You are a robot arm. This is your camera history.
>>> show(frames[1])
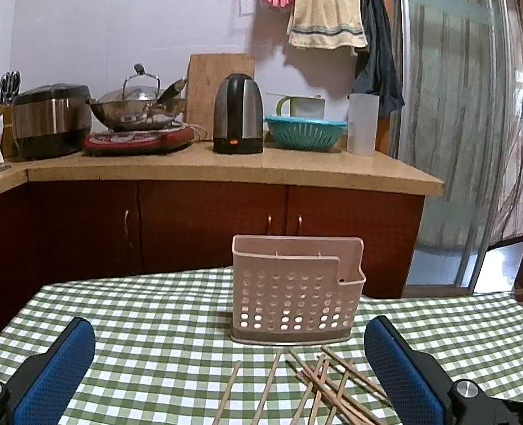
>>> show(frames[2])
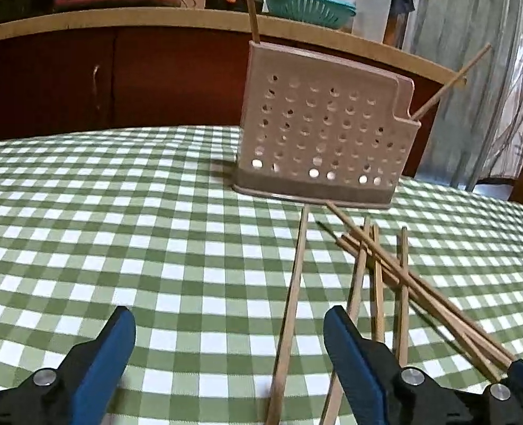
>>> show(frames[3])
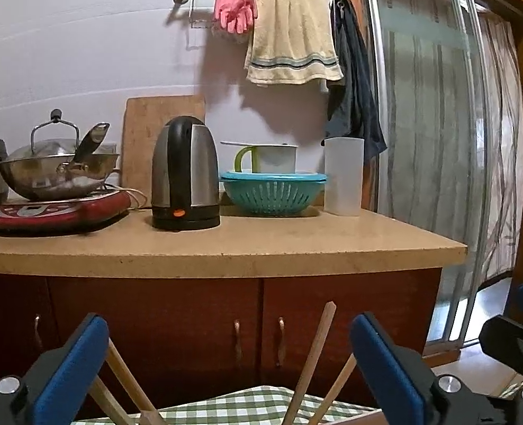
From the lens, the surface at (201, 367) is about 52 centimetres away.
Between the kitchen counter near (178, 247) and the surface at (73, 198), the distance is 33 centimetres.
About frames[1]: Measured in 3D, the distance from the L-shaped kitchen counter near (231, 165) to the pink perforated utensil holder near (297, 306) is 41 centimetres.
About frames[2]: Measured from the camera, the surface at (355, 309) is 21 centimetres away.
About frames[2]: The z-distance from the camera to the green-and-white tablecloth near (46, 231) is 22 centimetres.
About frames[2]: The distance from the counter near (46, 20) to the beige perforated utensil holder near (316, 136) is 63 centimetres.
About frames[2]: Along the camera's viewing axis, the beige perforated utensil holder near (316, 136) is 30 centimetres out.
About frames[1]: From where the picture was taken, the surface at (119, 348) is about 41 centimetres away.
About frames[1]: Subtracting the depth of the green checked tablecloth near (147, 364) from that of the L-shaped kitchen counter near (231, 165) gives 36 centimetres.
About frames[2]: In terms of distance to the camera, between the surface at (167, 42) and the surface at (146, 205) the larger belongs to the surface at (167, 42).
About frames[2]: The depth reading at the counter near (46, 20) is 49 centimetres.
